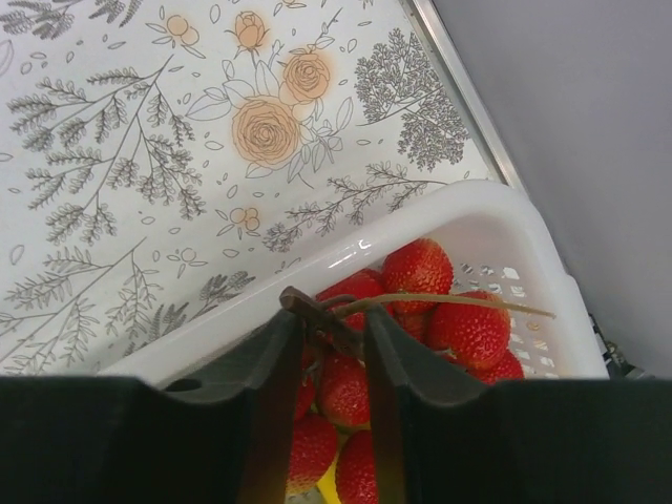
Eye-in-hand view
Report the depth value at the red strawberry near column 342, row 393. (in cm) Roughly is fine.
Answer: 18
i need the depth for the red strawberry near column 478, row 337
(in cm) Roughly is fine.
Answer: 18
